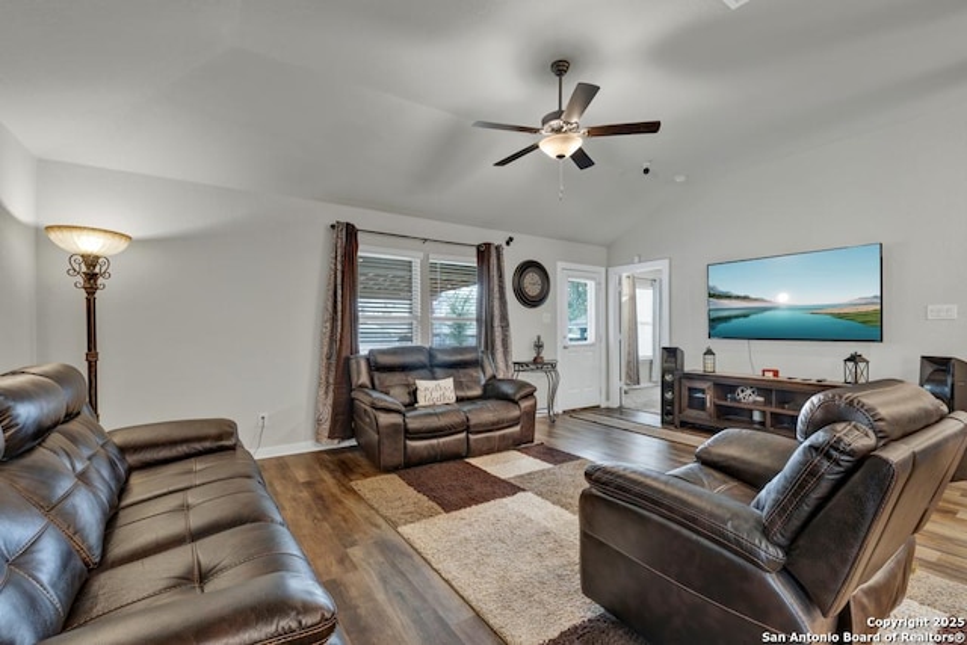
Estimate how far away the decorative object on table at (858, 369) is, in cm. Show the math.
Endpoints: (856, 351), (856, 384)
Physical span ≈ 30.6 cm
Apparent span = 384 − 351 = 33 px
Focal length ≈ 430 px
Distance = focal length × physical span / apparent span = 430 × 30.6 / 33 = 398.7 cm
